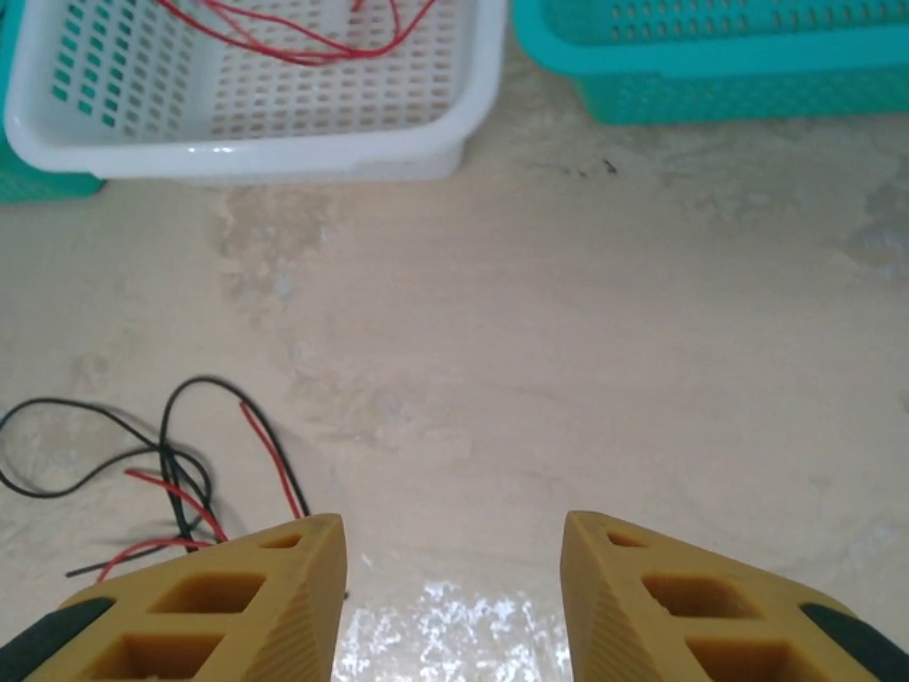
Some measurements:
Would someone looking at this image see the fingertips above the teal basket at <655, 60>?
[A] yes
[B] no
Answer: B
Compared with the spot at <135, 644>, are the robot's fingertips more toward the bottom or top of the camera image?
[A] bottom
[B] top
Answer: B
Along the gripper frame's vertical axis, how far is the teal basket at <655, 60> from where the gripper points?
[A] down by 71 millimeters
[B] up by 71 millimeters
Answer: B
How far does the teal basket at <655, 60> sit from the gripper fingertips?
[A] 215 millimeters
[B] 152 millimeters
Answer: A
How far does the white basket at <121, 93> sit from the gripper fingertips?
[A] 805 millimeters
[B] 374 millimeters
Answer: B
